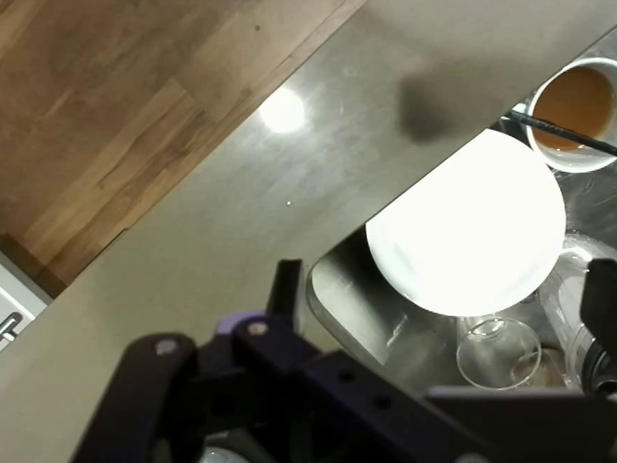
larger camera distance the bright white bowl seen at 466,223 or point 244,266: the bright white bowl seen at 466,223
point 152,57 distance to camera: 1229 mm
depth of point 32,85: 1306 mm
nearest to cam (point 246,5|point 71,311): point 71,311
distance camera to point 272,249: 332 mm
